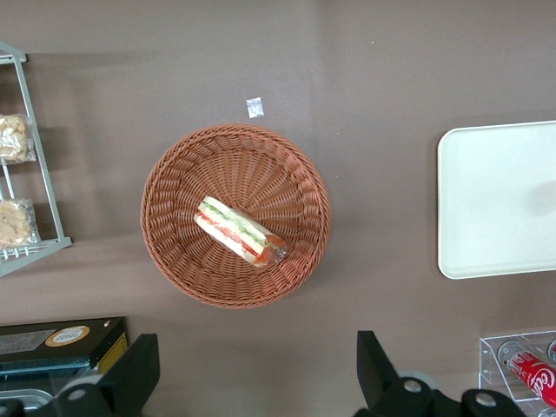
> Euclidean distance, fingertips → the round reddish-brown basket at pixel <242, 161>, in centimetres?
41.5
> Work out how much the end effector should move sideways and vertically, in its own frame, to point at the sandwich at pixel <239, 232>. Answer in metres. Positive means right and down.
[-0.045, 0.028]
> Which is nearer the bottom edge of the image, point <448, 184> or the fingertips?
the fingertips
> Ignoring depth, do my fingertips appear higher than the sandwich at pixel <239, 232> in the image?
no
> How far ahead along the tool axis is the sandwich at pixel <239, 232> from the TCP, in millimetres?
322
